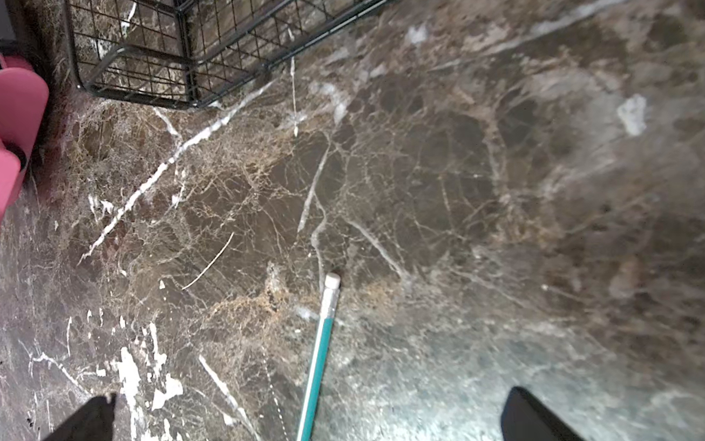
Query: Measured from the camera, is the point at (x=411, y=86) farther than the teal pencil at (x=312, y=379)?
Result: No
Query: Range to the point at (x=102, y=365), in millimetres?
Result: 306 millimetres
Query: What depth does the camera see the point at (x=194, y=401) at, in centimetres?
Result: 24.4 centimetres
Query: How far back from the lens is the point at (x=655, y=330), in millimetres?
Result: 133 millimetres
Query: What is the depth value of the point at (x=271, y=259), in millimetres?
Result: 202 millimetres
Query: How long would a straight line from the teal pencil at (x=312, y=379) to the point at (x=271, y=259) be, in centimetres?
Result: 6.2 centimetres
